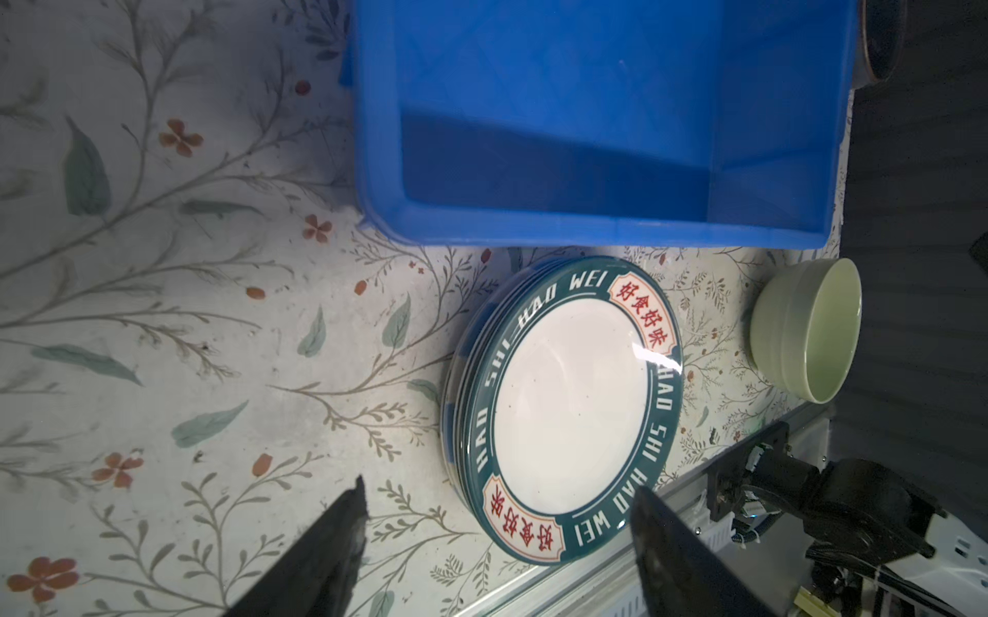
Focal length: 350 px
(1) Give the vertical distance between the gripper's pointing direction and the blue plastic bin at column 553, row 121 in the hand-mounted camera view.
A) up 3.5 in
B) down 3.5 in
Solution: A
(2) How far must the arm move sideways so the gripper is aligned with the blue plastic bin?
A) right 1.8 in
B) left 1.8 in
Solution: A
(3) Along the tool's pointing axis, how far past the tip is the blue plastic bin?
A) 8.3 in
B) 14.9 in
Solution: A
